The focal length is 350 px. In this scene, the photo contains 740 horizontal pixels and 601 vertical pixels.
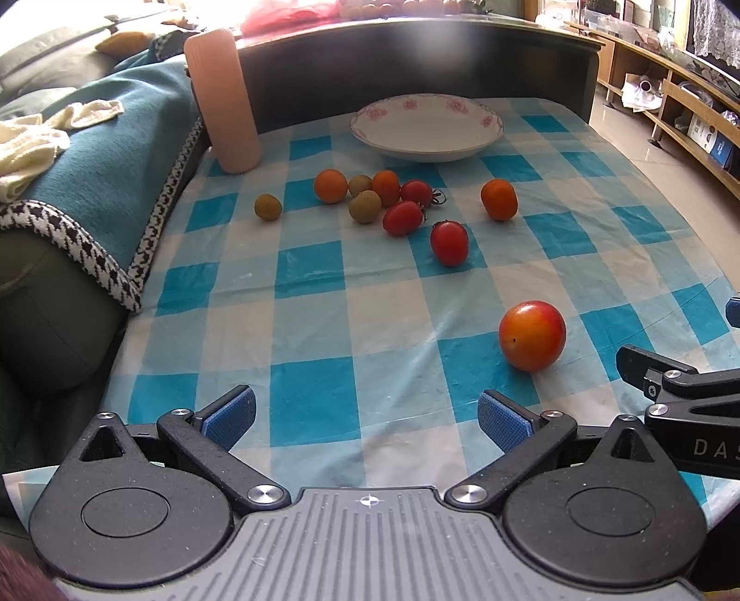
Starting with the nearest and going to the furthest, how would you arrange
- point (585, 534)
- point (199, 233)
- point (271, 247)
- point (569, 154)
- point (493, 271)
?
point (585, 534), point (493, 271), point (271, 247), point (199, 233), point (569, 154)

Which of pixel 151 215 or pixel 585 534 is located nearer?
pixel 585 534

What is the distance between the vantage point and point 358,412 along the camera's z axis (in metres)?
0.194

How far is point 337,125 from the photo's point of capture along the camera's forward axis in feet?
1.393

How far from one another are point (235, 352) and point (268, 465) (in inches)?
3.27

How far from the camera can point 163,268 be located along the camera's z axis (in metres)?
0.282

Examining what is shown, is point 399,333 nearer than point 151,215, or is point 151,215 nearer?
point 399,333

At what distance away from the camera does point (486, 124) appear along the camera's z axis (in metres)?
0.354

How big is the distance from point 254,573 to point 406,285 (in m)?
0.220

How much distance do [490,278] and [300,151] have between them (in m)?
0.286

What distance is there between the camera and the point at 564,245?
0.833ft

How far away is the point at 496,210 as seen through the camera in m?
0.264

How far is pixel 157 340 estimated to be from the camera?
0.234 meters

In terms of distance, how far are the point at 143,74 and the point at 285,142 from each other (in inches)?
9.59

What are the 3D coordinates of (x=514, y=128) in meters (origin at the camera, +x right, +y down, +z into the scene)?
(0.193, -0.244, 0.382)

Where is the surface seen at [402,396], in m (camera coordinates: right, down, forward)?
(0.019, 0.049, 0.197)

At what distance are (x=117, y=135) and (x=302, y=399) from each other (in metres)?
0.299

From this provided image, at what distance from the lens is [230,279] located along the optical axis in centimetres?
26.7

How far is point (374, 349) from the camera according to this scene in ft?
0.715

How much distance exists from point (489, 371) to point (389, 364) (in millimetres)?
62

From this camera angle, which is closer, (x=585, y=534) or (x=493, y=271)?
(x=585, y=534)

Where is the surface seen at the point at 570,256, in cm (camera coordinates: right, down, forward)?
(16.4, -4.6, 24.6)

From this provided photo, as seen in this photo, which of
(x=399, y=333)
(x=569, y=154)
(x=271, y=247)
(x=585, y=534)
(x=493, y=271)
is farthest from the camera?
(x=569, y=154)
